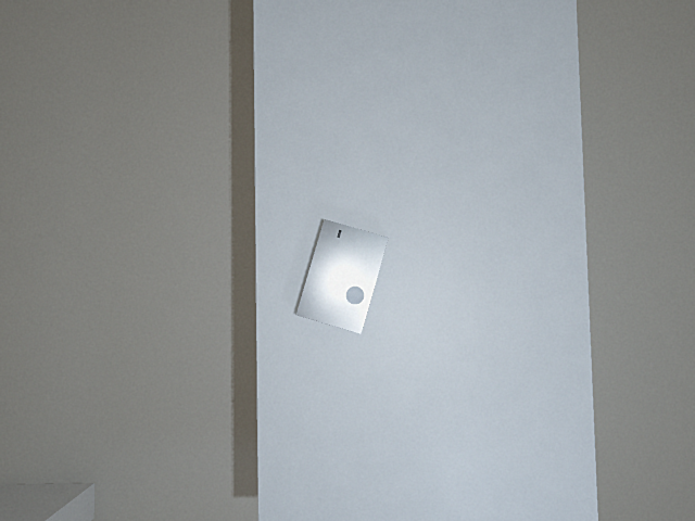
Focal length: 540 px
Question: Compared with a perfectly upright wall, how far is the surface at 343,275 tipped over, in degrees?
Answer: 90 deg

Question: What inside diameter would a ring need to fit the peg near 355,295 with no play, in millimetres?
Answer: 40 mm

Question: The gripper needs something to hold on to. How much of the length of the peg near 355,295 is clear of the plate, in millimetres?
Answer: 26 mm

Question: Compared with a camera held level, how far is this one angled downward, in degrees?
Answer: 87 deg

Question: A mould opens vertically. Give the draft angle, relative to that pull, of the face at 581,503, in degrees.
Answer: 90 deg

